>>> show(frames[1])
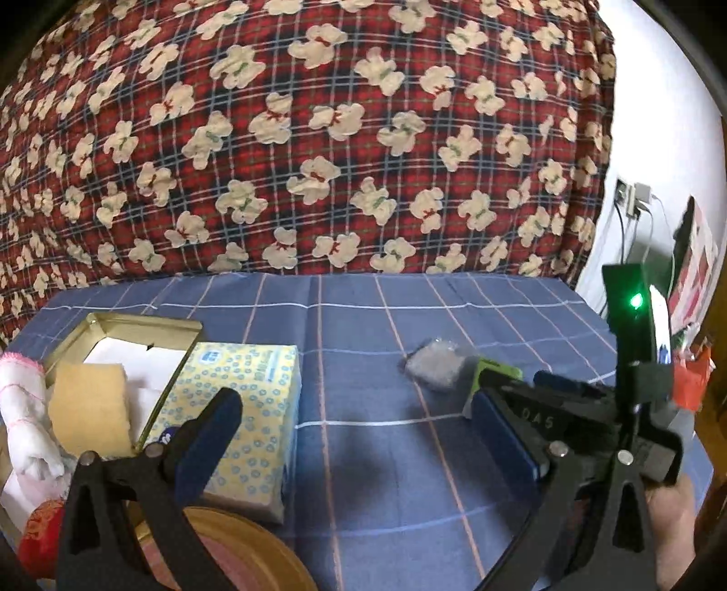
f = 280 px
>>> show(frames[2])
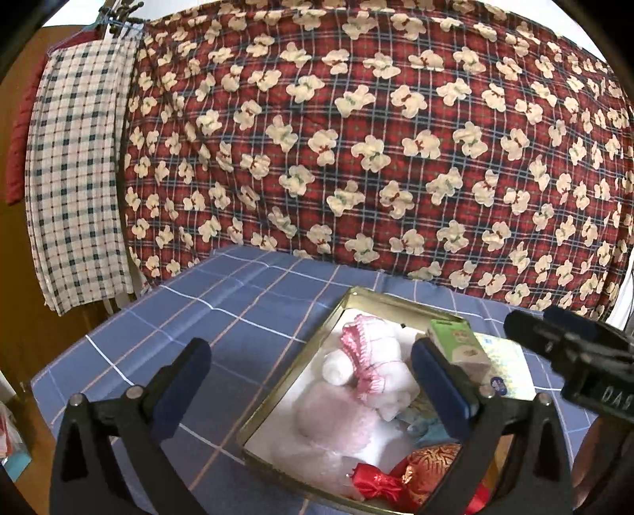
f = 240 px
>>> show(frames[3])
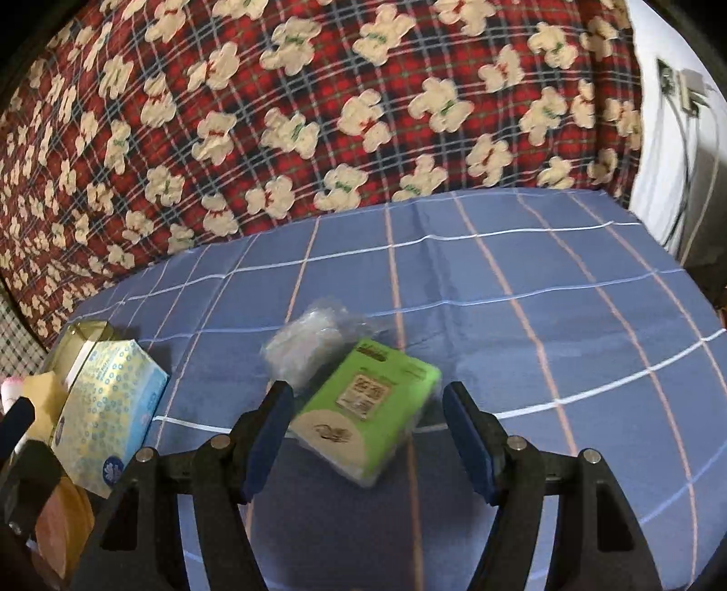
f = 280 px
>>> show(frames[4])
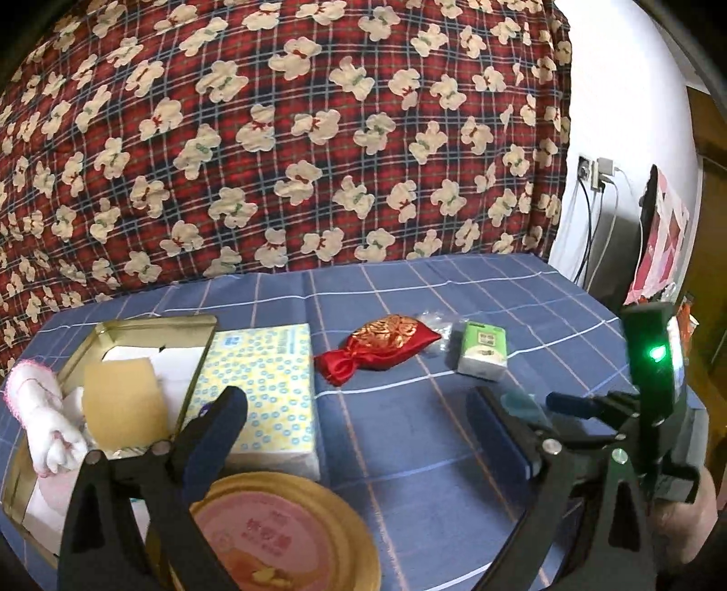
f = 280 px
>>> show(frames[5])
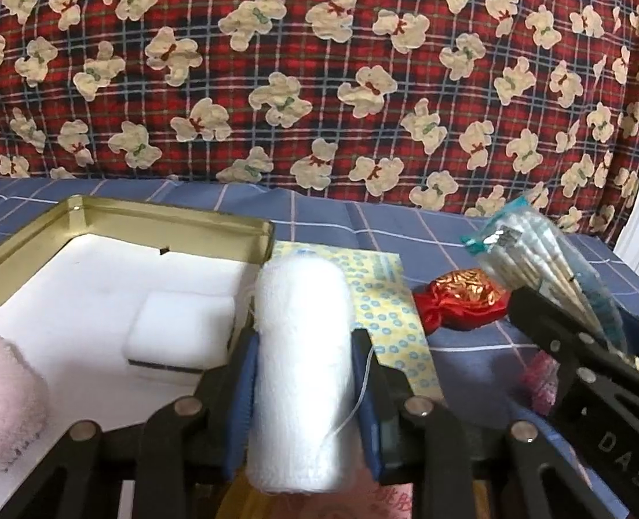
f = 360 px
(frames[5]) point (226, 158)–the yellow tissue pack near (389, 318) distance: 34.2 cm
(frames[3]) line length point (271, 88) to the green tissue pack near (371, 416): 34.5 cm
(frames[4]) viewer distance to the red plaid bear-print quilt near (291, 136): 34.9 cm
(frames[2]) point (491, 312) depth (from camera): 41.1 cm
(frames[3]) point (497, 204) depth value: 29.5 cm
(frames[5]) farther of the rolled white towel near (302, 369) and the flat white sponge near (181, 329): the flat white sponge
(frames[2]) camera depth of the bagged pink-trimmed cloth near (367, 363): 20.5 cm
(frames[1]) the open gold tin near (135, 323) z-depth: 24.5 cm
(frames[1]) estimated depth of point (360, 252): 45.3 cm
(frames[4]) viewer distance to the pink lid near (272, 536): 9.7 cm
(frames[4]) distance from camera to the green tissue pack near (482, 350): 25.8 cm
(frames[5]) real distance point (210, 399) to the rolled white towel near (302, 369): 2.8 cm
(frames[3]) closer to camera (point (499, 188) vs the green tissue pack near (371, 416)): the green tissue pack near (371, 416)
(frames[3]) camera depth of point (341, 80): 23.7 cm
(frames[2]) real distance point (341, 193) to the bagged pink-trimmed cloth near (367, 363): 36.1 cm
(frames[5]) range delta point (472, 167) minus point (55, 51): 18.9 cm
